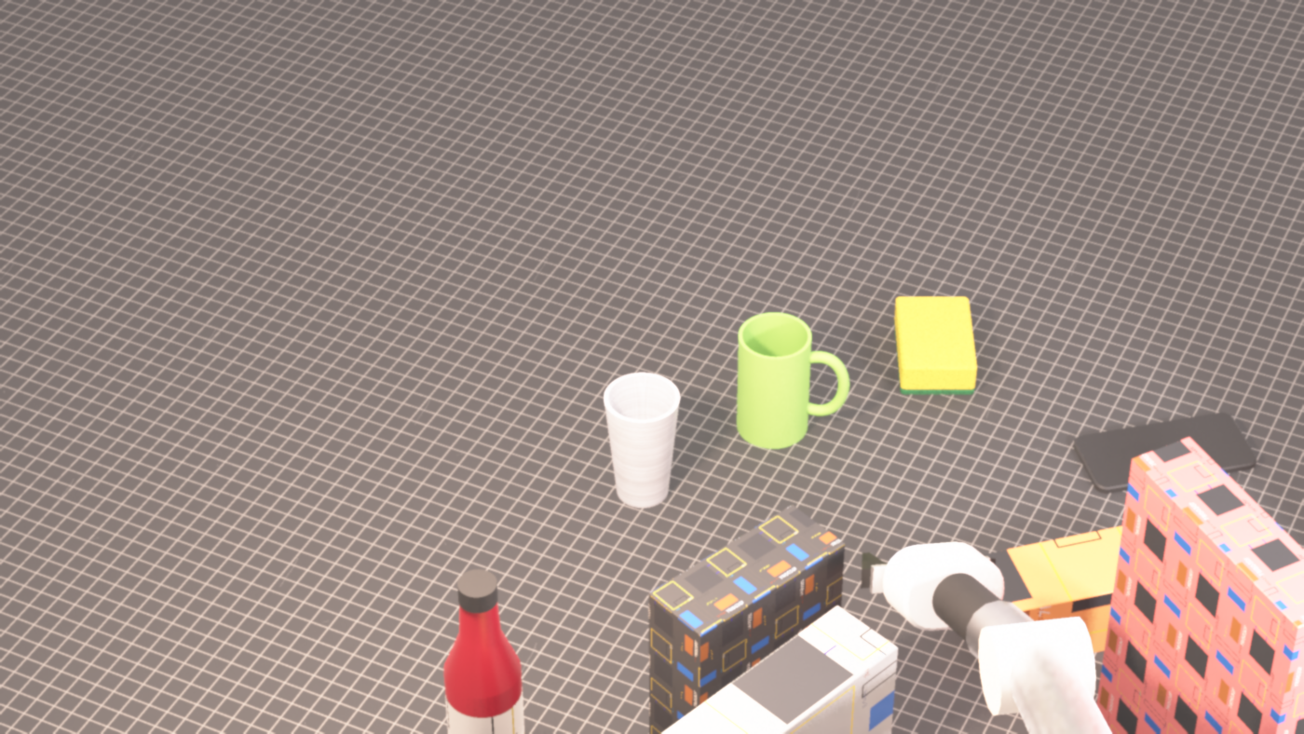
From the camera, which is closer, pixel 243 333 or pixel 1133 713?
pixel 1133 713

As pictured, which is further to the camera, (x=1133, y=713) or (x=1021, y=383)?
(x=1021, y=383)

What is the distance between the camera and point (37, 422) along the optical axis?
259.1 cm

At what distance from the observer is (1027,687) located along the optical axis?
6.273ft

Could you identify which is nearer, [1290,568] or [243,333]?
[1290,568]

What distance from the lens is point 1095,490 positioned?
2.516m

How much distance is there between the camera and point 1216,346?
8.754 ft

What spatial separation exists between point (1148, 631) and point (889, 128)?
0.899 metres

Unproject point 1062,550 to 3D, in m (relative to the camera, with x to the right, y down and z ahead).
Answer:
(0.346, 0.154, 2.355)

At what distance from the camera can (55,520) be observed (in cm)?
249.0

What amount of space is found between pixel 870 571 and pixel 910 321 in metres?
0.526

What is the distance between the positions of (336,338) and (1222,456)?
840 mm

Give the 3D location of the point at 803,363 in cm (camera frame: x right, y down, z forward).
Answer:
(13.6, -0.3, 250.9)

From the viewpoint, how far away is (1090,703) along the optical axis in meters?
1.857

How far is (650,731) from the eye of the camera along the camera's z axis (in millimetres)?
2230

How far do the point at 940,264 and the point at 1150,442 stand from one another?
32.4 centimetres

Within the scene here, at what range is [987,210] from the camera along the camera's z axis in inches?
111.60
